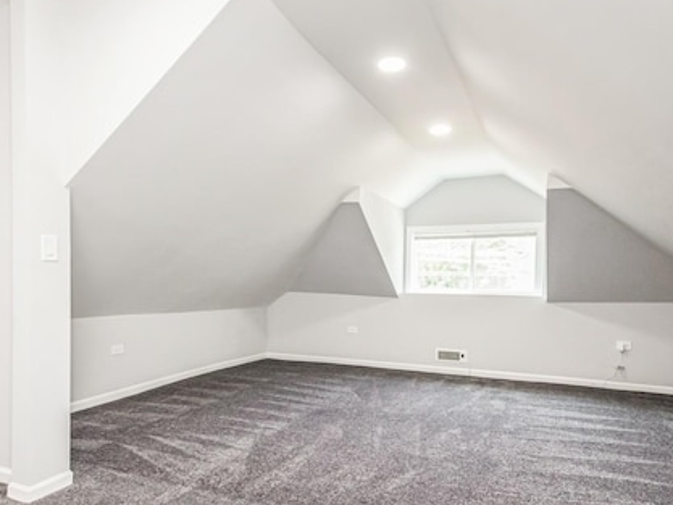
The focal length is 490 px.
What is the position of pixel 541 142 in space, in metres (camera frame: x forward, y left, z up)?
(3.60, -1.49, 0.80)

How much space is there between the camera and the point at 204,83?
8.77 feet

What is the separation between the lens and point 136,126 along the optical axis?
2.63 m

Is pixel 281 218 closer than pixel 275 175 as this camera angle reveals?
No

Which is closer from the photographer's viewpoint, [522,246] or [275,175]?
[275,175]

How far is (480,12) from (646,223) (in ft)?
8.73

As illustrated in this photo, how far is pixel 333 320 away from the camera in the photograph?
21.2 ft

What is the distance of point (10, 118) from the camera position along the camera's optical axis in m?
2.51

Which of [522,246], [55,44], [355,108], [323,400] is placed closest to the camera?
[55,44]

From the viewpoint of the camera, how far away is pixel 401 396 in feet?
15.6

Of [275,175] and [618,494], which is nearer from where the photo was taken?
[618,494]

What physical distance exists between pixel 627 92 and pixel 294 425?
10.1ft

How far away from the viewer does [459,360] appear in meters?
5.84

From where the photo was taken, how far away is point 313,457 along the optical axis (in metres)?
3.13

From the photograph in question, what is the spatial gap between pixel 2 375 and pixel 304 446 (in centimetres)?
185

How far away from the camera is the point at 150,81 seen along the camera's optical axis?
2.46 m

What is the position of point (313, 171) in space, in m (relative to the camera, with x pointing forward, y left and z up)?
(4.33, 0.20, 0.72)

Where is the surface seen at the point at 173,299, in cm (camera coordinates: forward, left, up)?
(484, 163, -46)

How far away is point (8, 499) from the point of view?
243 centimetres

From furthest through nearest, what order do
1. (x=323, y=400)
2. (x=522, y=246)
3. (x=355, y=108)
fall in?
1. (x=522, y=246)
2. (x=323, y=400)
3. (x=355, y=108)

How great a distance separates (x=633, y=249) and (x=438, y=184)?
7.74ft

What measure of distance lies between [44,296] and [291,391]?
2875mm

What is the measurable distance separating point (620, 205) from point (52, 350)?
13.2 feet
